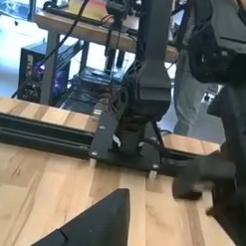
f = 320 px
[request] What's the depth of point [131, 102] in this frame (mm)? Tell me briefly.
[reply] The depth is 524 millimetres.
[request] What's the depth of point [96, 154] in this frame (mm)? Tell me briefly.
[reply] The depth is 563 millimetres.
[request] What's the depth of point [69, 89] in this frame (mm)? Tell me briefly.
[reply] The depth is 2754 millimetres.
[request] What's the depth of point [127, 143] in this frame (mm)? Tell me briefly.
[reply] The depth is 571 millimetres.
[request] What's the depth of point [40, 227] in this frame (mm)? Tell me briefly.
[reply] The depth is 415 millimetres.
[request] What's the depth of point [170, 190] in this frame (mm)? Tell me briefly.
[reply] The depth is 542 millimetres.
